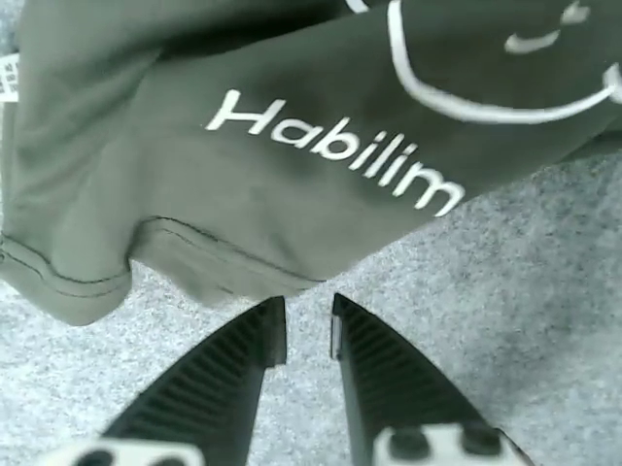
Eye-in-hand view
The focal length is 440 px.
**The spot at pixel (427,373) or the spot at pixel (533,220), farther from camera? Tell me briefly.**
That would be the spot at pixel (533,220).

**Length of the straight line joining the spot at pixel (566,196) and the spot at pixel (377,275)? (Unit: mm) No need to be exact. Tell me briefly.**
Around 84 mm, point to point.

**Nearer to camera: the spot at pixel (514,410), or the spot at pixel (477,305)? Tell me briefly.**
Looks like the spot at pixel (477,305).

